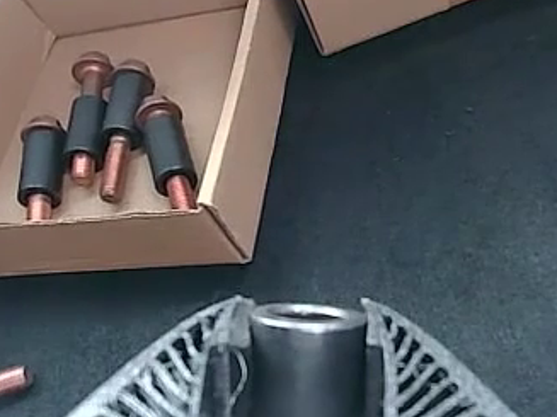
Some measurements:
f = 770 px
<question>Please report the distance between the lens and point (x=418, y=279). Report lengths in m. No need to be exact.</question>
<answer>0.28 meters.</answer>
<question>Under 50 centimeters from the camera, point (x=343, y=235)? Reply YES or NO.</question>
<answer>YES.</answer>
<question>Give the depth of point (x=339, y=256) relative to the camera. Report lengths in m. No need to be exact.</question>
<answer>0.30 meters.</answer>
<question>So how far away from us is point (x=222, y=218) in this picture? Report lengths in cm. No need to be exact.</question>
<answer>28 centimeters.</answer>
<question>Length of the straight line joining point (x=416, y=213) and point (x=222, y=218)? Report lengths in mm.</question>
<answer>76 millimeters.</answer>
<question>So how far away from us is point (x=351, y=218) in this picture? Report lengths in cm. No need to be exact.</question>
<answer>31 centimeters.</answer>
